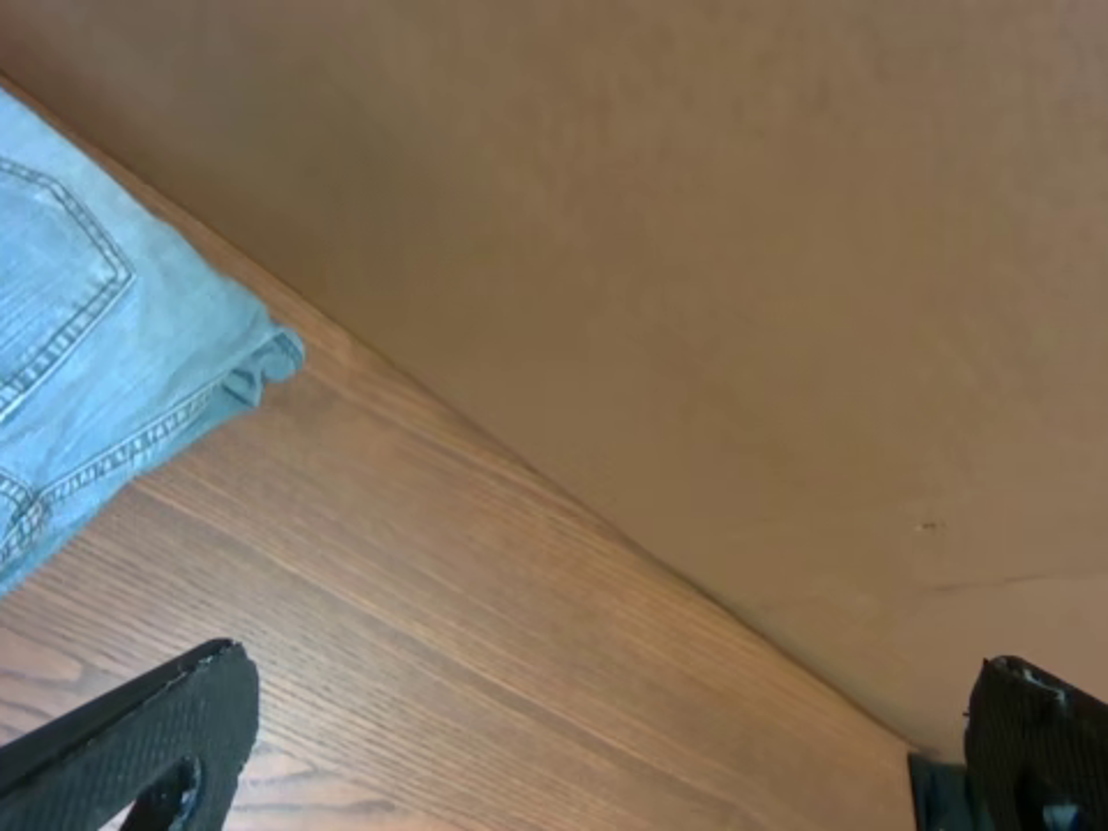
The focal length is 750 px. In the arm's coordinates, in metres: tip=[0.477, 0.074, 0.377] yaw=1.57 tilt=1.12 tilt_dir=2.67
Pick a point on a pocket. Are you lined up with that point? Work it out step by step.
Pocket: at (3, 266)
Spot straight below the gripper: (42, 763)
Error right in the picture ≈ -0.087 m
Error up in the picture ≈ 0.213 m
Picture right, in the arm's axes = (cos(yaw), sin(yaw)) = (cos(1.57), sin(1.57)) = (0.001, 1.000)
Picture up, in the arm's axes = (-sin(yaw), cos(yaw)) = (-1.000, 0.001)
Move = error right × picture right + error up × picture up = -0.087 × (0.001, 1.000) + 0.213 × (-1.000, 0.001) = (-0.213, -0.087) m
Target = tip + move = (0.477, 0.074) + (-0.213, -0.087) = (0.264, -0.013) m
Length of the move = √((-0.213)² + (-0.087)²) = 0.230 m
Lined up (within 0.02 m)? 0.230 ≥ 0.02, so no
